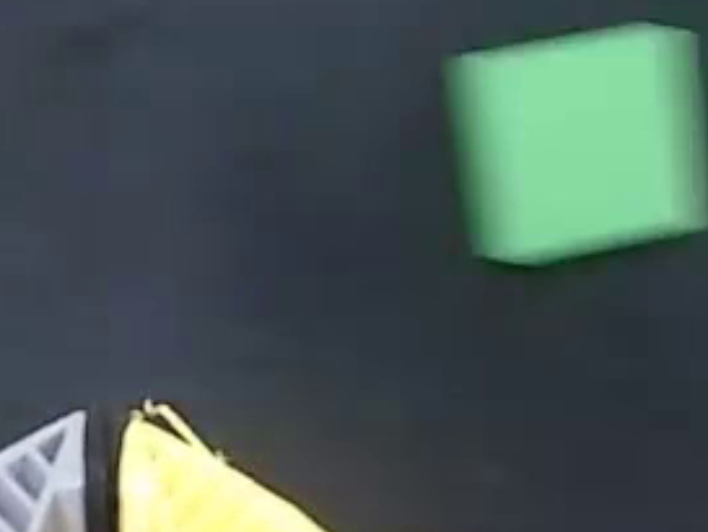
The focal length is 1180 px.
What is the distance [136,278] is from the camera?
180 millimetres

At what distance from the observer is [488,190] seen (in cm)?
19.5

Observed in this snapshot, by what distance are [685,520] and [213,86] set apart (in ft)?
0.36

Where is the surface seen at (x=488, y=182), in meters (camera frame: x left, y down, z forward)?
(-0.021, -0.013, 0.194)

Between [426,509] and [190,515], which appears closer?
[190,515]

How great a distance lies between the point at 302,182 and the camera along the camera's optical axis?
187 mm

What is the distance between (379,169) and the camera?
0.624 ft

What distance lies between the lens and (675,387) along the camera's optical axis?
21.0cm

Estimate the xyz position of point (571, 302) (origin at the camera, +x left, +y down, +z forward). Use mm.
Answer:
(-35, 6, 203)

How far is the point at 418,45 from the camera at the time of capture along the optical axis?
190mm

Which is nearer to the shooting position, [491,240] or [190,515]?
[190,515]

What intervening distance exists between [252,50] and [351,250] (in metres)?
0.04

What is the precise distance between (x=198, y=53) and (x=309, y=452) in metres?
0.07

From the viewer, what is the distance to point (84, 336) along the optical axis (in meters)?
0.18

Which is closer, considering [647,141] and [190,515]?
[190,515]

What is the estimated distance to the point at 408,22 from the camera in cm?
19.0

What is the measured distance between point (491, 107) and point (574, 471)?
0.206ft

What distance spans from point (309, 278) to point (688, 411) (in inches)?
2.77

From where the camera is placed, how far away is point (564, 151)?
0.19 metres

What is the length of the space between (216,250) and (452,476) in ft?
0.18

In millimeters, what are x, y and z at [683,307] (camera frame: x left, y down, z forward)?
(-54, 7, 209)
